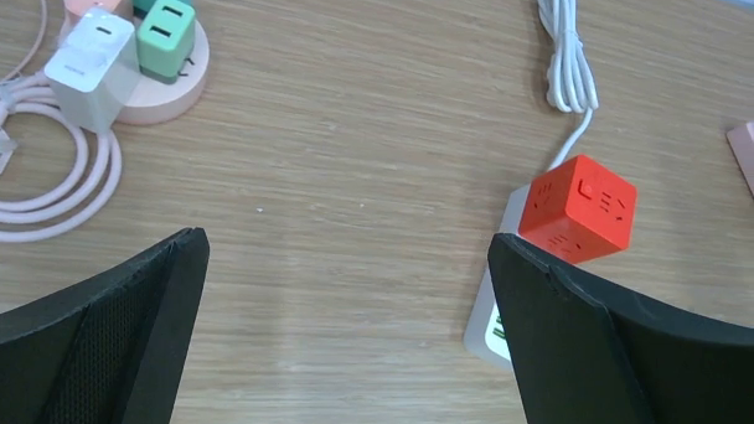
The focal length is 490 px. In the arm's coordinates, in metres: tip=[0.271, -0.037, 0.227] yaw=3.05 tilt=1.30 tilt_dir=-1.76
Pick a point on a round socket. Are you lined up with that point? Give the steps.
Round socket: at (160, 97)
Spot straight below the gripper: (250, 325)
Offset right in the image ≈ -0.080 m
Offset up in the image ≈ 0.148 m
Image right, in the arm's axes = (cos(yaw), sin(yaw)) = (cos(3.05), sin(3.05)) = (-0.996, 0.091)
Image up, in the arm's axes = (-sin(yaw), cos(yaw)) = (-0.091, -0.996)
Move = offset right × image right + offset up × image up = -0.080 × (-0.996, 0.091) + 0.148 × (-0.091, -0.996) = (0.066, -0.155) m
New position = tip + move = (0.271, -0.037) + (0.066, -0.155) = (0.337, -0.192) m
Length of the move = √(0.066² + (-0.155)²) = 0.168 m
Lined up (within 0.02 m)? 0.168 ≥ 0.02, so no
